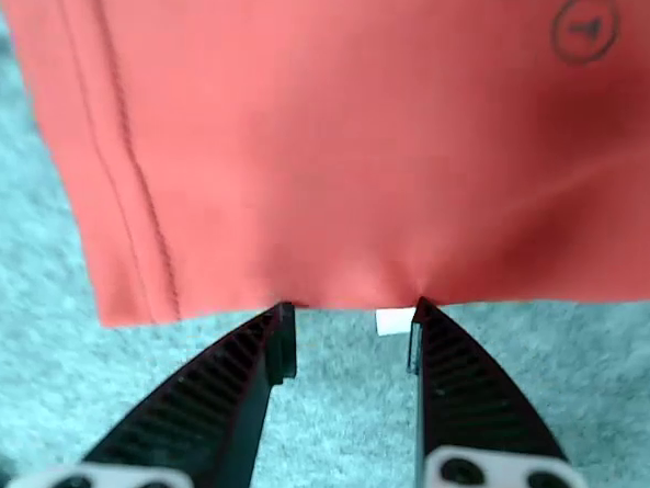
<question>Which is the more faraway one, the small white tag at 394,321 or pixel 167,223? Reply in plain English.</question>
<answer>Given the small white tag at 394,321 and pixel 167,223, the farther one from the lens is the small white tag at 394,321.</answer>
